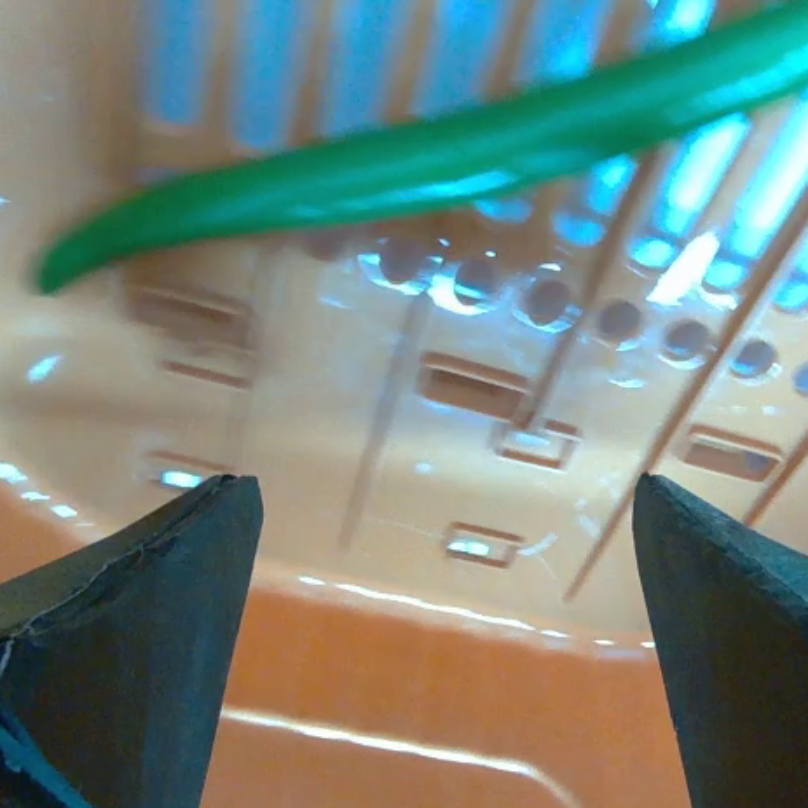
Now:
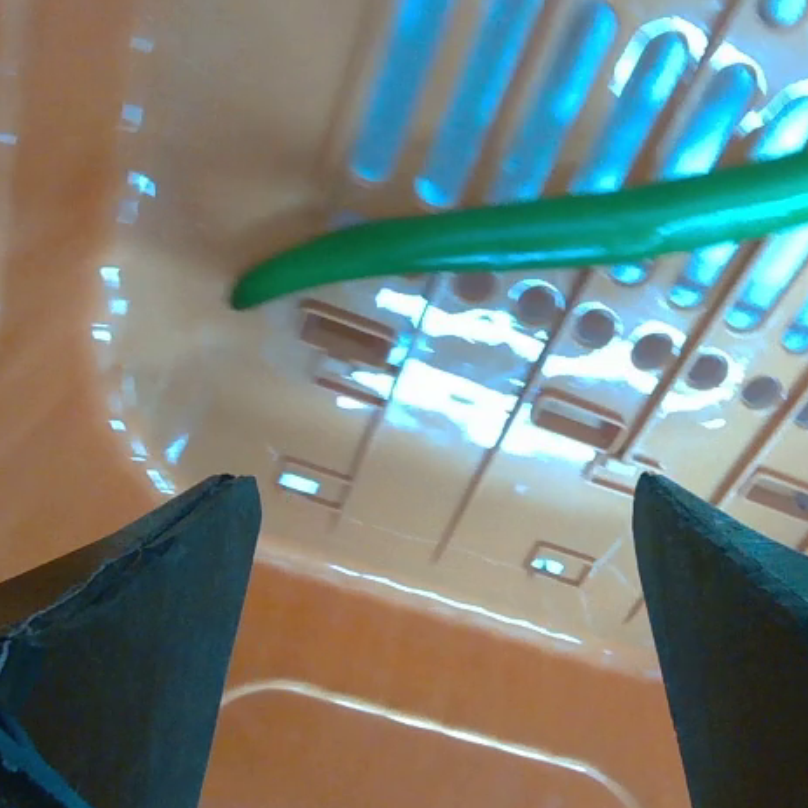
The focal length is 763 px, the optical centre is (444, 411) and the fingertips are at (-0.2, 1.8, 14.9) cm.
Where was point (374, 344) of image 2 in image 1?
[221, 320]
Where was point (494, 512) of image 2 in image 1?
[399, 494]
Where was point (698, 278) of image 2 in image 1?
[594, 207]
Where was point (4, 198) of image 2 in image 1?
out of view
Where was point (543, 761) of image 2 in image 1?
[472, 764]
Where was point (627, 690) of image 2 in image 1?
[574, 674]
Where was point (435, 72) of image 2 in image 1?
out of view
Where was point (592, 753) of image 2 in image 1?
[530, 750]
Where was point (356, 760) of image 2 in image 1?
[256, 780]
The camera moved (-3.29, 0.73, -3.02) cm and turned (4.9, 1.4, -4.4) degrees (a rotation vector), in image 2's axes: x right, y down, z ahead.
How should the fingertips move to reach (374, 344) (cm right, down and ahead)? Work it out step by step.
Match in image 1: (221, 320)
Lens distortion: small
Without the rotation = (221, 320) rotated by (-4.9, -1.4, 4.4) degrees = (208, 368)
Shift in x = 208 − 374 = -166 px
Pixels from centre = 208 − 444 = -236 px
Depth = (focal length × move right − pixels from centre × move ahead) ÷ shift = (763 × (-3.29) − (-236) × (-3.02)) ÷ (-166) = (-2510.27 − 712.72) ÷ (-166) = -3222.99 ÷ (-166) = 19.4 cm
Right of the camera = (x − centre x) × depth ÷ focal length = (374 − 444) × 19.4 ÷ 763 = -1.8 cm
Down from the camera = (y − centre y) × depth ÷ focal length = (344 − 411) × 19.4 ÷ 763 = -1.7 cm
Offset = (right, down, depth) − fingertips = (-1.8, -1.7, 19.4) − (-0.2, 1.8, 14.9) = (-1.6, -3.5, 4.5) cm
Between the fingers? no
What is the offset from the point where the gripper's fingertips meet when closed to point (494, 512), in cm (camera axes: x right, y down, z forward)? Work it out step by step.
Match in image 1: (399, 494)
Lens distortion: small
Without the rotation = (399, 494) rotated by (-4.9, -1.4, 4.4) degrees = (371, 556)
Shift in x = 371 − 494 = -123 px
Pixels from centre = 371 − 444 = -73 px
Depth = (focal length × move right − pixels from centre × move ahead) ÷ shift = (763 × (-3.29) − (-73) × (-3.02)) ÷ (-123) = (-2510.27 − 220.46) ÷ (-123) = -2730.73 ÷ (-123) = 22.2 cm
Right of the camera = (x − centre x) × depth ÷ focal length = (494 − 444) × 22.2 ÷ 763 = 1.5 cm
Down from the camera = (y − centre y) × depth ÷ focal length = (512 − 411) × 22.2 ÷ 763 = 2.9 cm
Offset = (right, down, depth) − fingertips = (1.5, 2.9, 22.2) − (-0.2, 1.8, 14.9) = (1.7, 1.1, 7.3) cm
Between the fingers? no
